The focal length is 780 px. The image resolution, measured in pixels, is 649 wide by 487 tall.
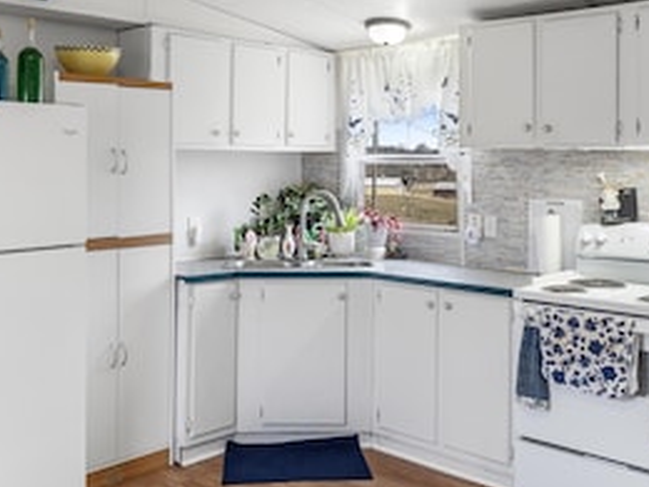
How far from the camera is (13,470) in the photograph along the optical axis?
10.4 feet

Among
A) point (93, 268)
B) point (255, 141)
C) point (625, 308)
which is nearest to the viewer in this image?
point (625, 308)

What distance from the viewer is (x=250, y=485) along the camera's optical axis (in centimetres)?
377

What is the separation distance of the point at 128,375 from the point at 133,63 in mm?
1576

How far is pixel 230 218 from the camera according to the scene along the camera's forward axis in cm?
458

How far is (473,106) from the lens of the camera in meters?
3.87

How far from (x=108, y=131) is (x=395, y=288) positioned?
1623 mm

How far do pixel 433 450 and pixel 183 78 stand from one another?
2258 mm

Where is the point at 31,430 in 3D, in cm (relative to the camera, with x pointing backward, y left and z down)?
(-322, 117, 73)

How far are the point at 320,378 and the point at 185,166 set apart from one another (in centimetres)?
136

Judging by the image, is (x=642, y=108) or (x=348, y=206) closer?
(x=642, y=108)

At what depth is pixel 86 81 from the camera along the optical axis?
357 centimetres

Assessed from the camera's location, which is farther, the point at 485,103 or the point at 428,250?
the point at 428,250

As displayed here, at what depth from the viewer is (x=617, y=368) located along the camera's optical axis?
312 cm

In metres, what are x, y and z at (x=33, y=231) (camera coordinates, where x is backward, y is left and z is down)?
(-3.15, 1.17, -0.06)

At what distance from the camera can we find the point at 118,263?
12.4 ft

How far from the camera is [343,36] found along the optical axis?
174 inches

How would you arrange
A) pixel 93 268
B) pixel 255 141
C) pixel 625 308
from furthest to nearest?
1. pixel 255 141
2. pixel 93 268
3. pixel 625 308

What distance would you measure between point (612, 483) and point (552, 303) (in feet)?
2.38

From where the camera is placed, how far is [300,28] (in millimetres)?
4340

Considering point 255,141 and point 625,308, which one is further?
point 255,141

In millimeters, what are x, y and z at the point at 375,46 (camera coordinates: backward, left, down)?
(-4592, -306, -1197)

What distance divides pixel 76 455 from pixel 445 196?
7.70 ft
